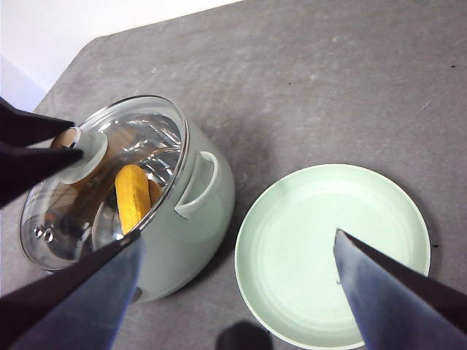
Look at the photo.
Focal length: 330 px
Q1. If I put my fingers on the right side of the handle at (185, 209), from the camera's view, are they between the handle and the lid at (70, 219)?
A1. No.

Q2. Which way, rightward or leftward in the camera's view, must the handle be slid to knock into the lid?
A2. Leftward.

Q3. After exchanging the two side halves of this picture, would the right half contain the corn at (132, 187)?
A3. Yes.

